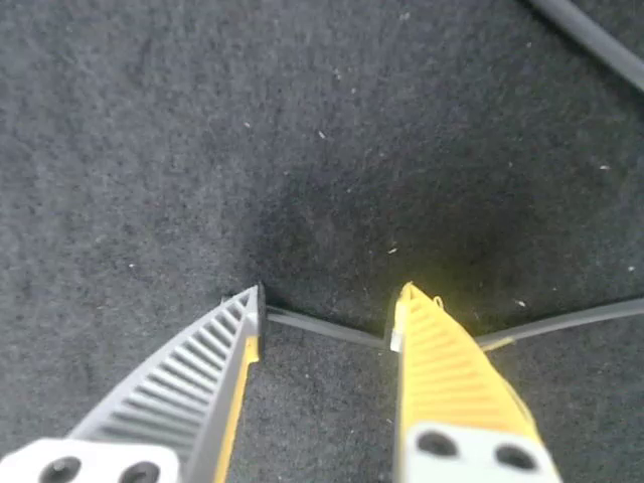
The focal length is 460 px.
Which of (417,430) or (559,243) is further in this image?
(559,243)

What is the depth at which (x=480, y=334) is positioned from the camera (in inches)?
5.41

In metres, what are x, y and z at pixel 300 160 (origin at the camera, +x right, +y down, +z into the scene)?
(-0.002, -0.019, 0.117)

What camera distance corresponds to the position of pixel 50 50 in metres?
0.107

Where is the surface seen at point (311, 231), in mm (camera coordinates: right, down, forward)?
(0, -1, 125)

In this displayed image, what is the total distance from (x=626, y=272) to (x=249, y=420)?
0.122 m

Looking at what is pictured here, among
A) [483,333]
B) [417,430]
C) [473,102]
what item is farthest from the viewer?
[483,333]

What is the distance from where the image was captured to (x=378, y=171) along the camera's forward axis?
0.117 metres

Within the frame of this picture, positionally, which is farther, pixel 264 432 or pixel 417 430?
pixel 264 432

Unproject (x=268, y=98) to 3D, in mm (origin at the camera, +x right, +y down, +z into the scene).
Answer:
(-10, -33, 111)

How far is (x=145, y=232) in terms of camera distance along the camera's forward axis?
0.413ft

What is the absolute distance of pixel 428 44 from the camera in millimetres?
105

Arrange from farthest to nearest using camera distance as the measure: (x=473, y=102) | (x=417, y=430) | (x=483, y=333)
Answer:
(x=483, y=333) > (x=473, y=102) > (x=417, y=430)

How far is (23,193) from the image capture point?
0.122 meters

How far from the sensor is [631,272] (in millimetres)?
128

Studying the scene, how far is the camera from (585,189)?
0.118 metres

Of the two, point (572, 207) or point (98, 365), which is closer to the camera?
point (572, 207)

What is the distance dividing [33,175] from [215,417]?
0.270 ft

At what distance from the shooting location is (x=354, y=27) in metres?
0.104

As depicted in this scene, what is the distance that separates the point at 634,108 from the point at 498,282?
0.178 ft

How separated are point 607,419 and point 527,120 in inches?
4.16

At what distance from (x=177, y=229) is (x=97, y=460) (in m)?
0.069

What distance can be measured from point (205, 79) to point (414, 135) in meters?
0.052
